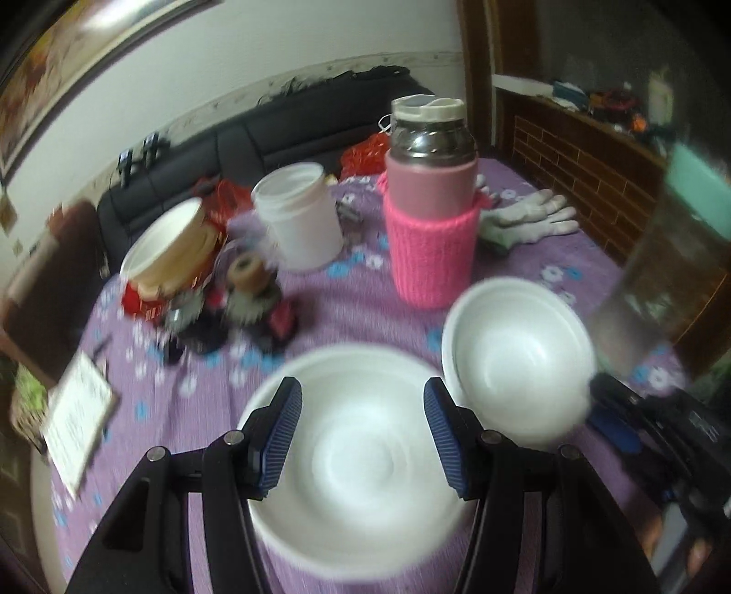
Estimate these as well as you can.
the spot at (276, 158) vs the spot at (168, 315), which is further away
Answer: spot at (276, 158)
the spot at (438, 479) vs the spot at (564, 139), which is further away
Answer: spot at (564, 139)
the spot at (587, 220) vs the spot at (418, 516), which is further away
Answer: spot at (587, 220)
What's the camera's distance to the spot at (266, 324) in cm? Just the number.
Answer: 23.0
